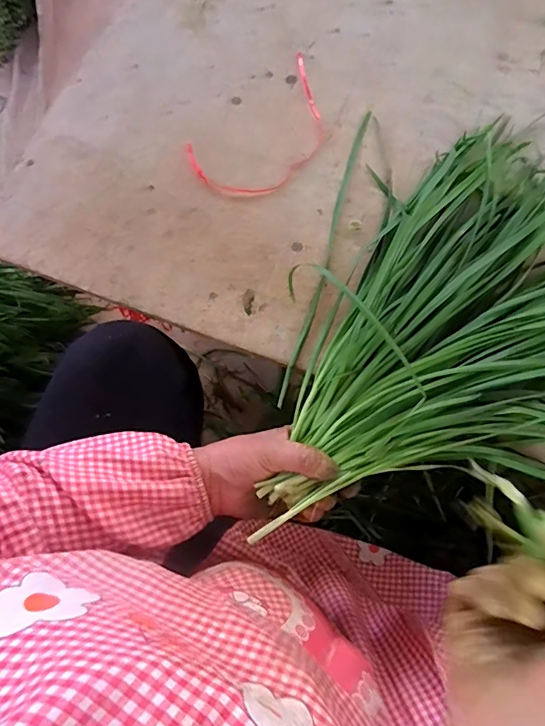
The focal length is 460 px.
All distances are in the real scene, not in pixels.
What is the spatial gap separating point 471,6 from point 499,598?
646 millimetres

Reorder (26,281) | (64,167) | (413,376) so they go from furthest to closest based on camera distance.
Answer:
(26,281)
(64,167)
(413,376)

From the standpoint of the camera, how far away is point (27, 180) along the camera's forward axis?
0.481 meters

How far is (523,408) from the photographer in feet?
1.182

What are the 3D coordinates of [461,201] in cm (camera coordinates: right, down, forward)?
(18.2, -15.6, 43.9)

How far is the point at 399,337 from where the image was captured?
1.228 ft

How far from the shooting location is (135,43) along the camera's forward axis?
1.740ft

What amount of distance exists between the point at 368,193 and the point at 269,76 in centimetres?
18.9

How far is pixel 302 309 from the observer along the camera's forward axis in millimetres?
441

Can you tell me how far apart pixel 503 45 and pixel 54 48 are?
3.183 feet

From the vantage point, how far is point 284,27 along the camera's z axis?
0.540 metres

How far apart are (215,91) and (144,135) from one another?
95mm

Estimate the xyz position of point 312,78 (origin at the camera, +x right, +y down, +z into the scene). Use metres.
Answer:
(0.046, -0.324, 0.520)

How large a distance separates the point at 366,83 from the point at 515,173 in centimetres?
19.4

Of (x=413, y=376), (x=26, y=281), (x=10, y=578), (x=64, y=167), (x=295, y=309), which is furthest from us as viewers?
(x=26, y=281)

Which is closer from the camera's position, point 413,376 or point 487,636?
point 487,636

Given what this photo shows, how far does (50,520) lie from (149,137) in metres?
0.395

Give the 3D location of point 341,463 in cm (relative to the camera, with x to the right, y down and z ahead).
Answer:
(5.3, 7.7, 34.7)

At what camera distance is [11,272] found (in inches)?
32.46

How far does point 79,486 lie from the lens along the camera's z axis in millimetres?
316

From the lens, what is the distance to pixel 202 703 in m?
0.168

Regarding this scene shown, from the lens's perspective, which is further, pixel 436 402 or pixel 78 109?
pixel 78 109
